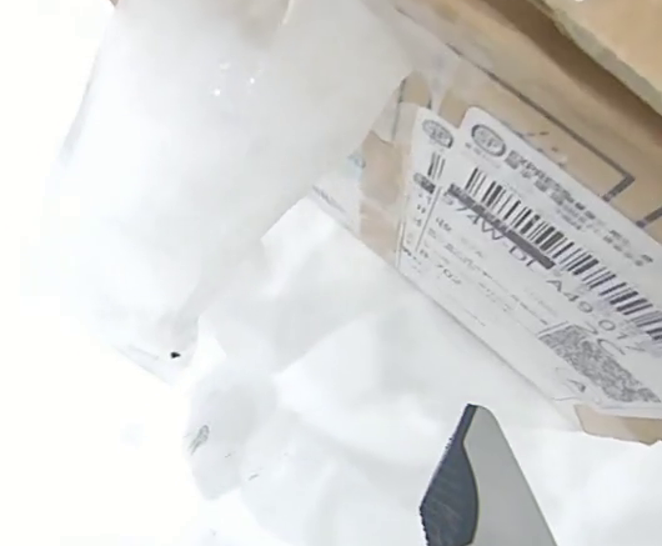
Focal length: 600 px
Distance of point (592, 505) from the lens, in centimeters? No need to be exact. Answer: 24 centimeters.
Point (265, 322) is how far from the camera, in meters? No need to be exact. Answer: 0.25 meters.
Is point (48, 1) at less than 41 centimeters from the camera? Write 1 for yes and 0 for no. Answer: 1
